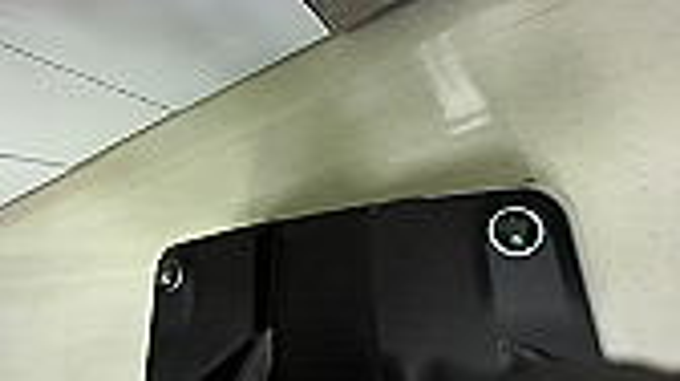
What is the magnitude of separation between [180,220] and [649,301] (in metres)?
1.05

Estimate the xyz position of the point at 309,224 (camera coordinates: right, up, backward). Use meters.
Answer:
(-0.047, -0.056, -0.584)

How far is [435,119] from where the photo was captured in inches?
29.78

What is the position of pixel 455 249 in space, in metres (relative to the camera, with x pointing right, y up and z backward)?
(0.136, -0.069, -0.428)

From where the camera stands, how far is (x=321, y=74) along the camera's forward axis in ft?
2.91

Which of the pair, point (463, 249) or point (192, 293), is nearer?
point (463, 249)

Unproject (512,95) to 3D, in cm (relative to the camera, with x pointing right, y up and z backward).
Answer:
(33.1, 18.2, -70.0)

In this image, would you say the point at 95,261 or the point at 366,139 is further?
the point at 95,261

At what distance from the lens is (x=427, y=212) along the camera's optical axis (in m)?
0.45

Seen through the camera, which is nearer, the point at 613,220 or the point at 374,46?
the point at 613,220

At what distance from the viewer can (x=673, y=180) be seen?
0.58 metres

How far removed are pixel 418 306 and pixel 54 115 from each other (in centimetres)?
94.0

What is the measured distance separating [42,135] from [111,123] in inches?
6.84

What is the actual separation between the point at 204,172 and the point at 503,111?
2.509ft

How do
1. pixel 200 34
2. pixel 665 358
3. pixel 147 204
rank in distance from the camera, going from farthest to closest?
1. pixel 147 204
2. pixel 200 34
3. pixel 665 358

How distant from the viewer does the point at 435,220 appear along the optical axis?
445 millimetres

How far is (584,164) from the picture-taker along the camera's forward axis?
2.081ft

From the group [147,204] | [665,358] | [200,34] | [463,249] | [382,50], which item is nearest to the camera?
[463,249]

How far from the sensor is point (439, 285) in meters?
0.43

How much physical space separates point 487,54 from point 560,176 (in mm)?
275

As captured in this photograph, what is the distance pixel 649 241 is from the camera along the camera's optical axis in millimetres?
576

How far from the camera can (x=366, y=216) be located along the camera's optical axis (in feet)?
1.77

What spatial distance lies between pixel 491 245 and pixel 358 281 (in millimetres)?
187
